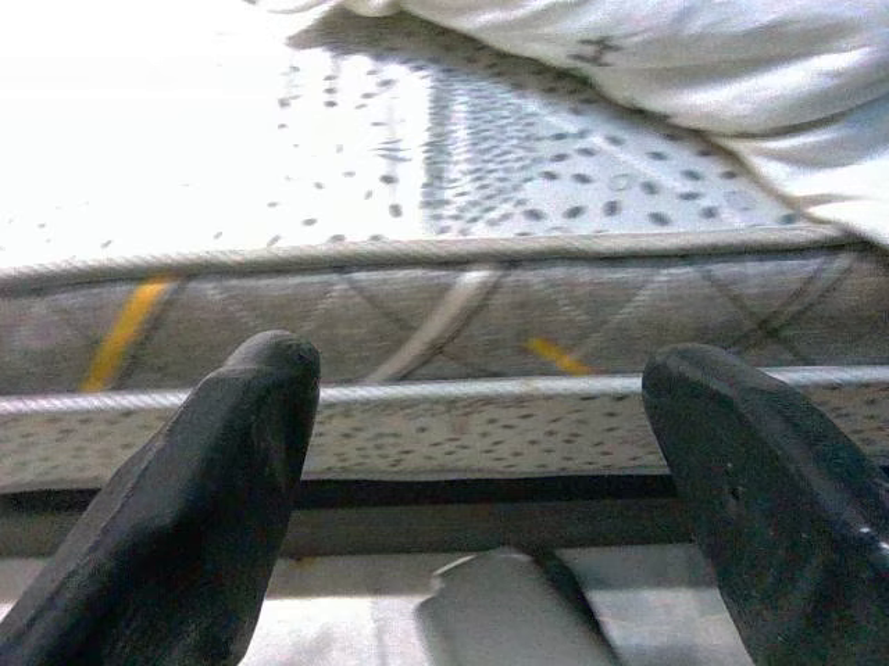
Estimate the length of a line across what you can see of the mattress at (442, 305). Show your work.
Real span ≈ 26.0 cm
Opposite edges: (434, 27), (447, 477)
Span in the image = √((447 − 434)² + (477 − 27)²) = 450 px
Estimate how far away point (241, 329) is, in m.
0.243
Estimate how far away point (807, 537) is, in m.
0.060
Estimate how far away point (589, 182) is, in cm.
23.0
